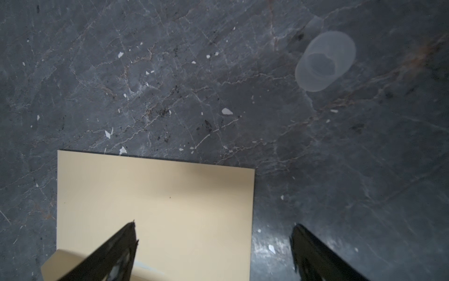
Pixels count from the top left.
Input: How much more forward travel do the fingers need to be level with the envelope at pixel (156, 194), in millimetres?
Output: 49 mm
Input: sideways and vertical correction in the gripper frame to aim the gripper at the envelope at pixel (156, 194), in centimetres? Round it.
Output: left: 5 cm, down: 2 cm
